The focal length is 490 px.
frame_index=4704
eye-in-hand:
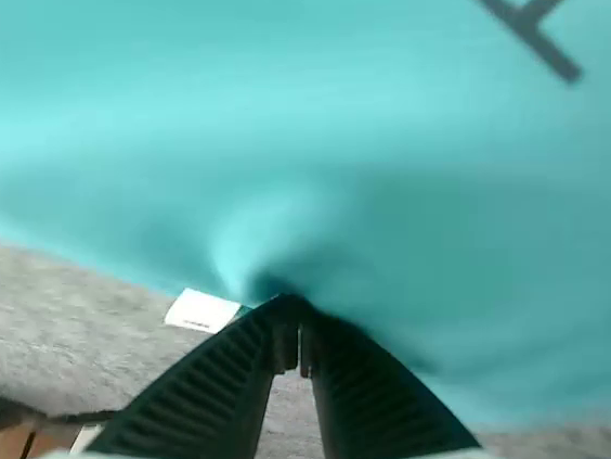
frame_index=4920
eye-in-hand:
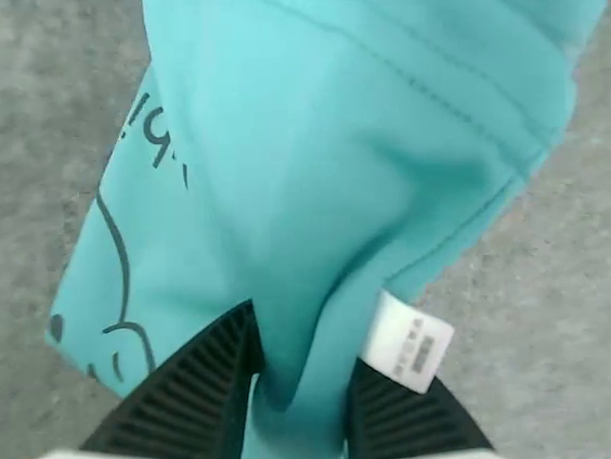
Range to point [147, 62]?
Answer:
8.4 inches
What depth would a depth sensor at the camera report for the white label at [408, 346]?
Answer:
3.8 inches
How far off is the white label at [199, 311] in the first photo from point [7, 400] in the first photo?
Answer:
7.2 inches
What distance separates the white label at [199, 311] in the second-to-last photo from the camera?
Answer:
6.0 inches
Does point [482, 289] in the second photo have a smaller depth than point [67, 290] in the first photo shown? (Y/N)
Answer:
N
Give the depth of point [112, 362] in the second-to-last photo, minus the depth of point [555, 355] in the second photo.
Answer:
-3.2 inches
